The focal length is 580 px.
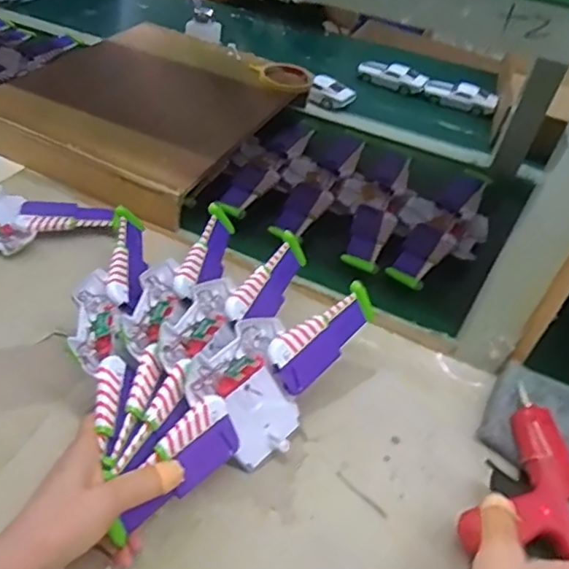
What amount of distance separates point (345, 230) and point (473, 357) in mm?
227

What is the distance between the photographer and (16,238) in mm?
618

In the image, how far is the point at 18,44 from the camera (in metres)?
0.952

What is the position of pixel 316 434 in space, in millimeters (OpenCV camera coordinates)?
(26, 131, 540)

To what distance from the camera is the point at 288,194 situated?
0.762 metres

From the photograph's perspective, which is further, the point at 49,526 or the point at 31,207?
the point at 31,207

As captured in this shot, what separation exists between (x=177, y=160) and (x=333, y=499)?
409mm

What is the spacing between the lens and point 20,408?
1.600ft

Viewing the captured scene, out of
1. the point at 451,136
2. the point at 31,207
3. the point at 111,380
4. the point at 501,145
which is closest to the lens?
the point at 111,380

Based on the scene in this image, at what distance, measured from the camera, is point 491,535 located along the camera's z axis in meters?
0.401

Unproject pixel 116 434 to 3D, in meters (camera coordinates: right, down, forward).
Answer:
(-0.129, 0.113, 0.445)

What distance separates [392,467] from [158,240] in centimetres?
35.2

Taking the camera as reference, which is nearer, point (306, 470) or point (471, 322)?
point (306, 470)

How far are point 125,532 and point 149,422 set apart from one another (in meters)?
0.076

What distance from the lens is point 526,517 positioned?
498mm

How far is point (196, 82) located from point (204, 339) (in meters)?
0.548

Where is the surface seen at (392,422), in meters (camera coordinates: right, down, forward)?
(0.096, 0.125, 0.570)

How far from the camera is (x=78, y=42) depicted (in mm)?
991

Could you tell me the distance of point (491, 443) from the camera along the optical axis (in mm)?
564

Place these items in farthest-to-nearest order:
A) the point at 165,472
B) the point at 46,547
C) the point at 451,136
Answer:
the point at 451,136 → the point at 165,472 → the point at 46,547

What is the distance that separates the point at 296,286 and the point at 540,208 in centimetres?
26.9

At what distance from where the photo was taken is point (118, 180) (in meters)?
0.680

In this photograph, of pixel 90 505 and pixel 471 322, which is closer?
pixel 90 505
